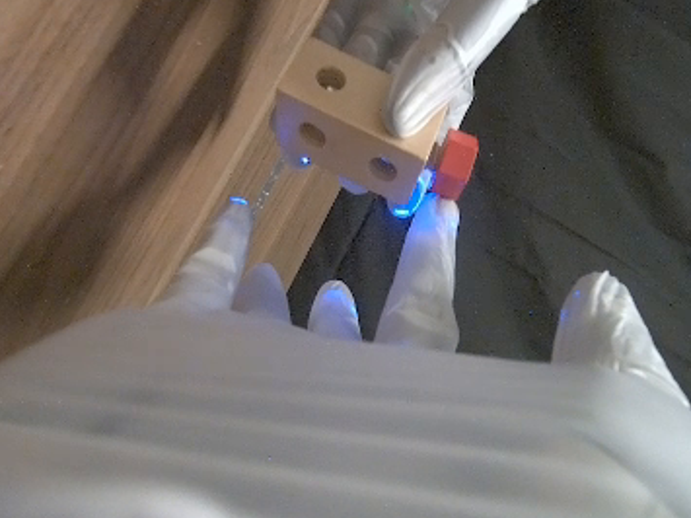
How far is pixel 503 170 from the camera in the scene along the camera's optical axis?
26.29 inches

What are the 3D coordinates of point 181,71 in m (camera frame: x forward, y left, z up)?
(0.231, 0.083, 0.089)

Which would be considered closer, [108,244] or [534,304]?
[108,244]

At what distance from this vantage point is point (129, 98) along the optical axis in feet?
0.679

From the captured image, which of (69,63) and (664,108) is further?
(664,108)

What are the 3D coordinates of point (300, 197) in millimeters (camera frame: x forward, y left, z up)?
(501, 49, 64)

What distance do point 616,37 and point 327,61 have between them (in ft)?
2.511

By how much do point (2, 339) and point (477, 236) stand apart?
57.6 centimetres

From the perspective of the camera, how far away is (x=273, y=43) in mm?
300

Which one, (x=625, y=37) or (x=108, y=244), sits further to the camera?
(x=625, y=37)

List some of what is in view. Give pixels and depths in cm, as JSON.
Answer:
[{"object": "block", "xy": [349, 110], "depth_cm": 15.1}]

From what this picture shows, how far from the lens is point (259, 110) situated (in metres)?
0.324

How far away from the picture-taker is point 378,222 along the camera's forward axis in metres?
0.649

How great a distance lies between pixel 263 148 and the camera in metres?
0.358

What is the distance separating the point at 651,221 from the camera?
0.652 m

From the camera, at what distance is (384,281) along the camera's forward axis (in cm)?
63.4

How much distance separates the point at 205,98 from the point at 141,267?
10.2cm

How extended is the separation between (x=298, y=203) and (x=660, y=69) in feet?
2.119
